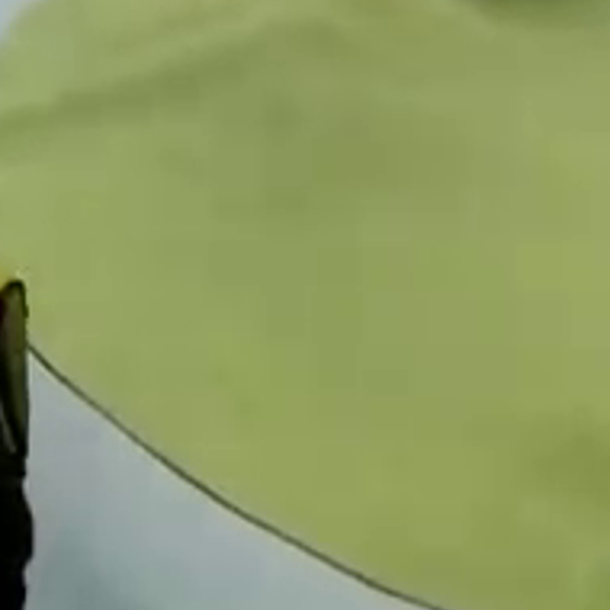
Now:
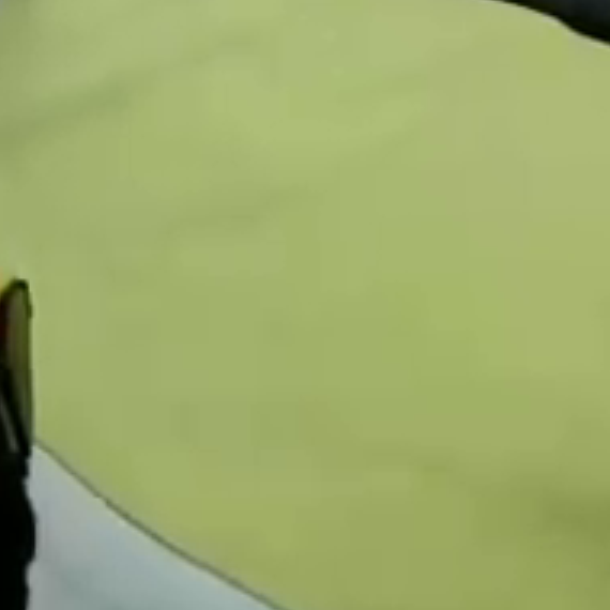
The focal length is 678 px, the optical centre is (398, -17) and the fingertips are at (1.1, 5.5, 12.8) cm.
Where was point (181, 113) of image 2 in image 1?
[243, 101]
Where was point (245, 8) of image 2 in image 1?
[302, 2]
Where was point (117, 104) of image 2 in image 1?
[179, 92]
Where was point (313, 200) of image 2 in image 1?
[369, 179]
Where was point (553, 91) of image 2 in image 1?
[596, 87]
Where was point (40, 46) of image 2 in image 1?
[98, 37]
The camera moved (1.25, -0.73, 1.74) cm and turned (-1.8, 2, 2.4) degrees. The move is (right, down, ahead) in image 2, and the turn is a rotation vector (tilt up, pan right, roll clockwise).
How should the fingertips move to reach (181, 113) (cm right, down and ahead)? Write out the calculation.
In image 1: (243, 101)
Lens distortion: too large to triangulate
Estimated depth: about 23.0 cm
Right of the camera: about -7.7 cm
Down from the camera: about 4.6 cm
From the fingertips = (right, down, depth) - fingertips = (-7.7, 4.6, 23.0) - (1.1, 5.5, 12.8) = (-8.8, -0.9, 10.2) cm
Would closing now pinch that exact spot? no
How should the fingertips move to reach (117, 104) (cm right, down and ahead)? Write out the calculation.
In image 1: (179, 92)
Lens distortion: too large to triangulate
Estimated depth: about 24.0 cm
Right of the camera: about -10.7 cm
Down from the camera: about 4.6 cm
From the fingertips = (right, down, depth) - fingertips = (-10.7, 4.6, 24.0) - (1.1, 5.5, 12.8) = (-11.8, -0.9, 11.2) cm
Would closing now pinch that exact spot? no
